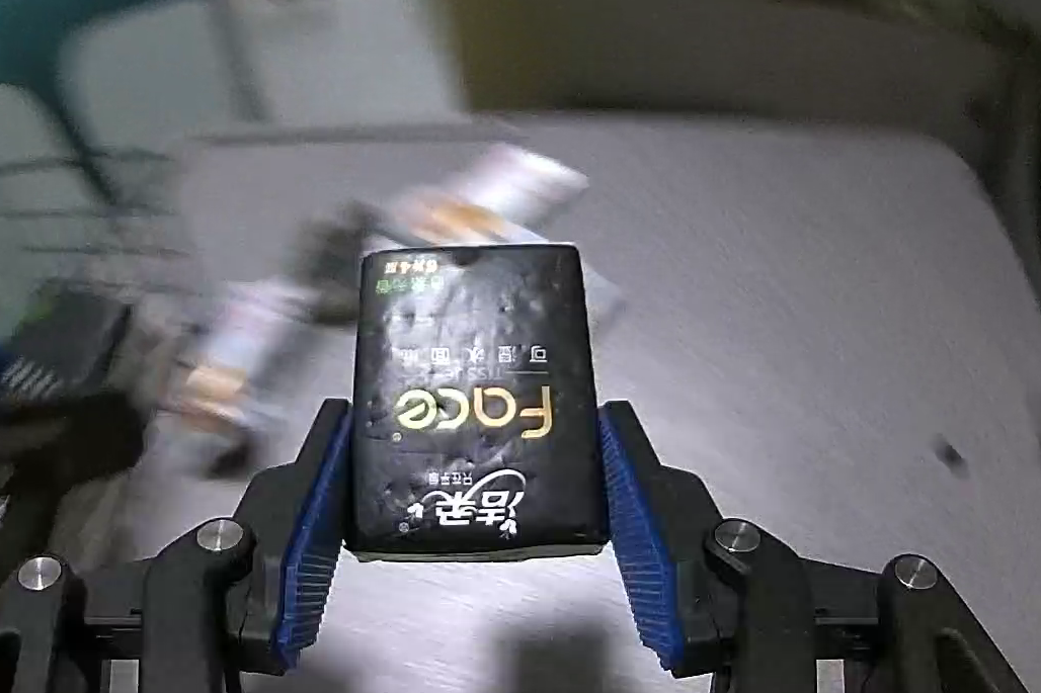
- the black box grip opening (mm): 47
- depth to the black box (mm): 120
